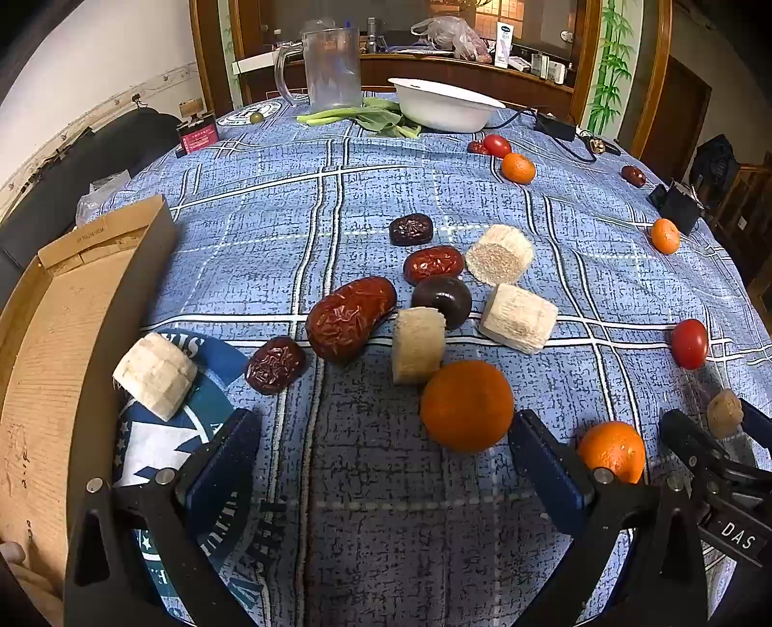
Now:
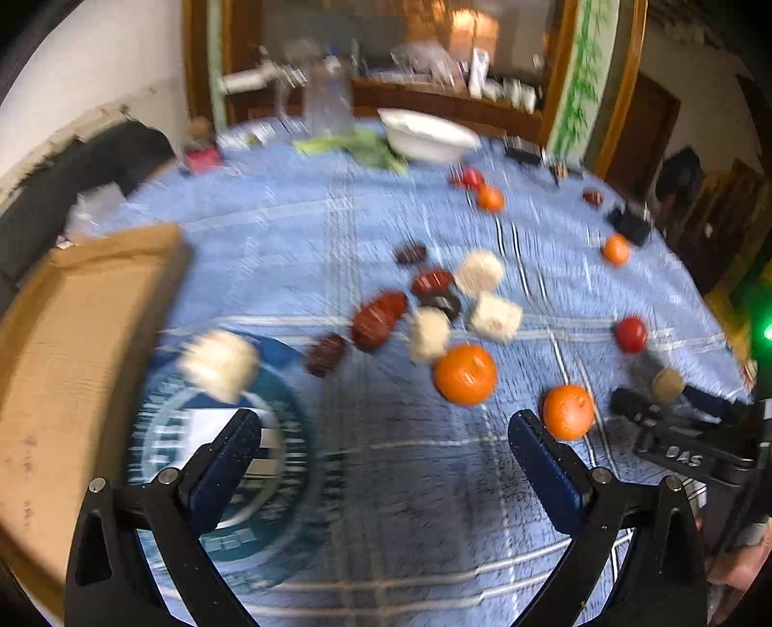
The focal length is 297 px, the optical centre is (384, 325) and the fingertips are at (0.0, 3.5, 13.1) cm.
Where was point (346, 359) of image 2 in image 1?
[303, 372]
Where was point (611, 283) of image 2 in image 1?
[663, 276]
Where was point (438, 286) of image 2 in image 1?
[442, 273]
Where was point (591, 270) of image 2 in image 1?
[640, 257]
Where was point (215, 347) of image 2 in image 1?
[142, 355]
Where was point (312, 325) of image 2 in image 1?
[273, 324]
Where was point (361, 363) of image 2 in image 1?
[321, 379]
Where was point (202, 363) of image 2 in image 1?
[128, 373]
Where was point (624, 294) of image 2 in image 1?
[678, 290]
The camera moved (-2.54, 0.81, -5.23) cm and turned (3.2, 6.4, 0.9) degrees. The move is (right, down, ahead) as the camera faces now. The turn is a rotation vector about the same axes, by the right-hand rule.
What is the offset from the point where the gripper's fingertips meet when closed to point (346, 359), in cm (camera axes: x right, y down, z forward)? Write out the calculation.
In image 1: (303, 372)
Lens distortion: small
Without the rotation = (303, 372) rotated by (-3.2, -6.4, -0.9) degrees = (266, 393)
Shift in x = 266 − 346 = -80 px
Pixels from centre = 266 − 384 = -118 px
Depth = (focal length × move right − pixels from centre × move ahead) / shift = (297 × (-2.54) − (-118) × (-5.23)) / (-80) = (-754.38 − 617.14) / (-80) = -1371.52 / (-80) = 17.1 cm
Right of the camera = (x − centre x) × depth / focal length = (346 − 384) × 17.1 / 297 = -2.2 cm
Down from the camera = (y − centre y) × depth / focal length = (359 − 325) × 17.1 / 297 = 2.0 cm
From the fingertips = (right, down, depth) − fingertips = (-2.2, 2.0, 17.1) − (0.0, 3.5, 13.1) = (-2.2, -1.5, 4.0) cm
Between the fingers? no
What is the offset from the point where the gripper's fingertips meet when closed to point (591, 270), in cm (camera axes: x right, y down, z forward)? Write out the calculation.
In image 1: (640, 257)
Lens distortion: too large to triangulate
Depth ≈ 23.8 cm
Right of the camera ≈ 20.5 cm
Down from the camera ≈ -5.4 cm
From the fingertips = (right, down, depth) − fingertips = (20.5, -5.4, 23.8) − (0.0, 3.5, 13.1) = (20.5, -8.9, 10.7) cm
Between the fingers? no
